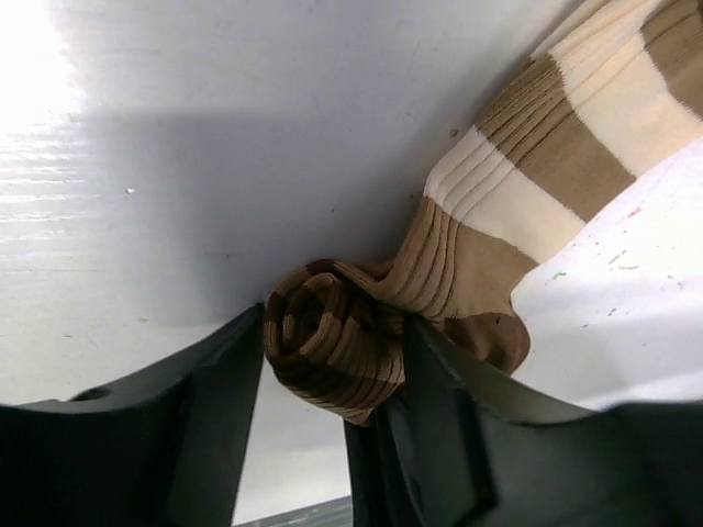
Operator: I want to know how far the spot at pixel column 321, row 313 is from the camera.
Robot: Looks like 137 mm.
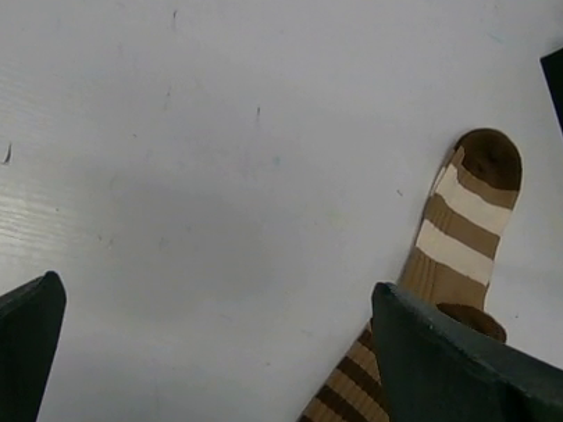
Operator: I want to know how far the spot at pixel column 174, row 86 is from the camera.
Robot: Looks like 361 mm.
